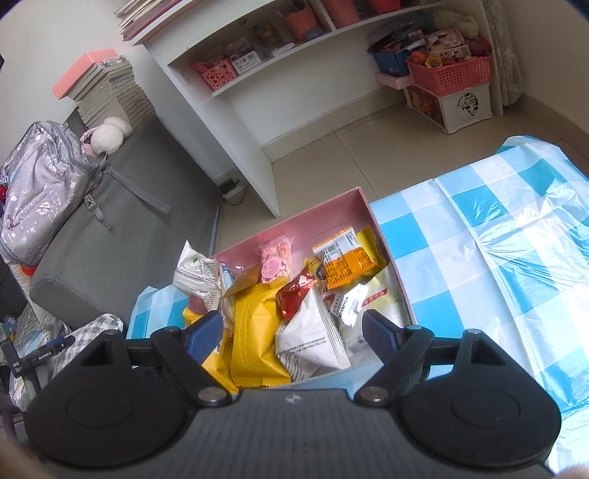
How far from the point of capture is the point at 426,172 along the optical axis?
761 mm

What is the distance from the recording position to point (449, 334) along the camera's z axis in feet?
0.68

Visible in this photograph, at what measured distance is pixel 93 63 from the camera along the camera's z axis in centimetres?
53.9

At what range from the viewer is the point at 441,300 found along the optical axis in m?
0.23

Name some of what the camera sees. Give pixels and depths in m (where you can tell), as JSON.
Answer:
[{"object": "box", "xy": [324, 210], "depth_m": 0.326}, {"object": "yellow packet", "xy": [254, 332], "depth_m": 0.249}, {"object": "white packet", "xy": [313, 332], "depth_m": 0.221}, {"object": "backpack", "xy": [43, 185]}]

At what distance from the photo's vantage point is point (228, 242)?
0.98m

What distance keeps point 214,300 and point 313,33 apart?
905mm

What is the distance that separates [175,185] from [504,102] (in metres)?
1.25

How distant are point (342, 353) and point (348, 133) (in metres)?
1.08

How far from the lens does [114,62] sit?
63.6 cm

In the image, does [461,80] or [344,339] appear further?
[461,80]

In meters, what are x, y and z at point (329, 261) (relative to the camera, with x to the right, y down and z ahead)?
(0.036, 0.010, 0.267)

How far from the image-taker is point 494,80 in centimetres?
61.8

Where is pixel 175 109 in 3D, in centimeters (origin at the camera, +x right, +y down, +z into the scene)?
(-47.3, -57.5, 93.4)

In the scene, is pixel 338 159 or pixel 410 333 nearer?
pixel 410 333

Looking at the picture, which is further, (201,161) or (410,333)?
(201,161)

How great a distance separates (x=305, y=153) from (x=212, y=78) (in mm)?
519

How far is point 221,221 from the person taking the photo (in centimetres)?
109.2
